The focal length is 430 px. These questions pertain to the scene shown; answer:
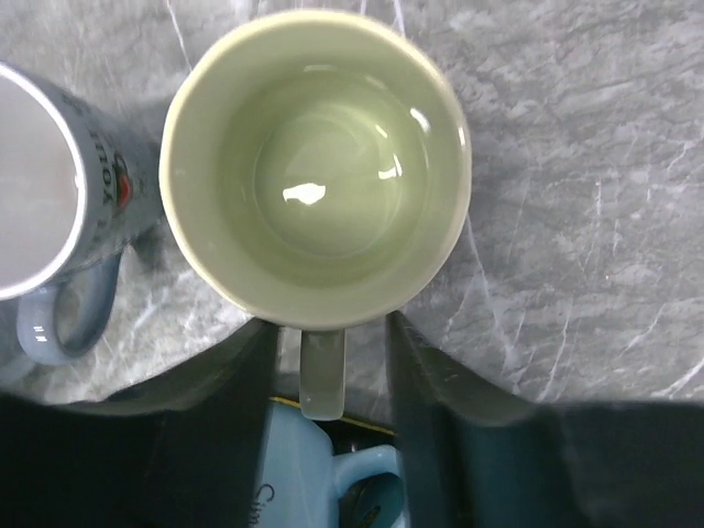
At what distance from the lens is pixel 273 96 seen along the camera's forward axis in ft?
0.49

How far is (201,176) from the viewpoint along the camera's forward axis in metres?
0.14

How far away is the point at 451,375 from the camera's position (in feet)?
0.29

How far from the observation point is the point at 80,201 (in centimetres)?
12.0

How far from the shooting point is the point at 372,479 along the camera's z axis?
200mm

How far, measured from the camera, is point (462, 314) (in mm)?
217

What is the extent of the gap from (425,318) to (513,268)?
0.05 metres

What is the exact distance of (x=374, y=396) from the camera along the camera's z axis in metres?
0.22

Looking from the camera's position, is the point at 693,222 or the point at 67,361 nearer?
the point at 67,361

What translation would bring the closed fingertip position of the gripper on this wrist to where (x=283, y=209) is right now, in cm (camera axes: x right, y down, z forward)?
(-2.3, -4.2, 3.4)

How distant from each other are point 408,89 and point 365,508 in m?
0.17

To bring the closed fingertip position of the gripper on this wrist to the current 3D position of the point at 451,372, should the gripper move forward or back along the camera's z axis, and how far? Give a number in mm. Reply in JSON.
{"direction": "back", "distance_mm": 58}

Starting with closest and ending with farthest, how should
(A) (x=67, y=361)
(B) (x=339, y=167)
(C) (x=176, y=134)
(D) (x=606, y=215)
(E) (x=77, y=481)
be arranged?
(E) (x=77, y=481) → (C) (x=176, y=134) → (A) (x=67, y=361) → (B) (x=339, y=167) → (D) (x=606, y=215)

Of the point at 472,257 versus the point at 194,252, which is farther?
the point at 472,257

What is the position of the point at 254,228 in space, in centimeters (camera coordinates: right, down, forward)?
(-3.8, -1.5, 17.0)

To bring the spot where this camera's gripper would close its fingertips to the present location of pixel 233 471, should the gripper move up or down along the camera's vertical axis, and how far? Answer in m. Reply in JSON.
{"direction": "down", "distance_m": 0.028}

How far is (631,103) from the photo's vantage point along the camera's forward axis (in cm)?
20.2

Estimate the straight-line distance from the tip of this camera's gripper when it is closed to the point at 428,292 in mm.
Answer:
79

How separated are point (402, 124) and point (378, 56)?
31 mm

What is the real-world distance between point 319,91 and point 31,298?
0.400 ft

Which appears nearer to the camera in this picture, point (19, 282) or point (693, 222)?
point (19, 282)

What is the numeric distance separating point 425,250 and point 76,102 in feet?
0.37

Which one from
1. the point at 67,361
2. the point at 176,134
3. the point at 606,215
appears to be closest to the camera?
the point at 176,134

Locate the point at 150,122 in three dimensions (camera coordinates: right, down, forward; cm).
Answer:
(-9.4, -6.8, 20.1)

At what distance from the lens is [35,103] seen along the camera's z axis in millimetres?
117

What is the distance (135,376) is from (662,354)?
273 millimetres

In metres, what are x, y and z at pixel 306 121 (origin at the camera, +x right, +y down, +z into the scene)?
(-0.018, -0.059, 0.174)
